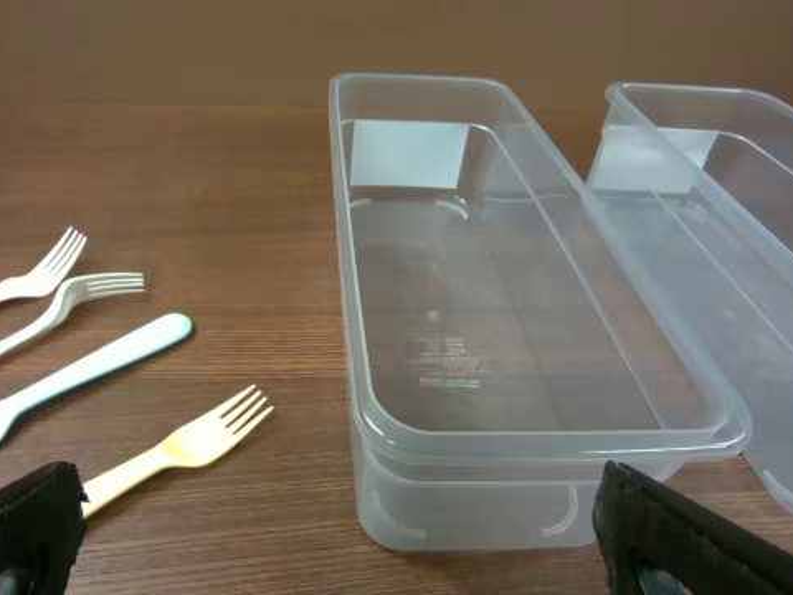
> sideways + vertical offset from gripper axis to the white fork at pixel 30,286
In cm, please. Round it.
left 20 cm / down 7 cm
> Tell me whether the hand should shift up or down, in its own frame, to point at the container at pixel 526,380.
down
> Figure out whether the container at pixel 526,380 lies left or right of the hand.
right
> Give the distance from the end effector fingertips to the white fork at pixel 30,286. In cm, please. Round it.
about 32 cm
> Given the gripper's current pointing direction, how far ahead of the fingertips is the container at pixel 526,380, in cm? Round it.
about 19 cm
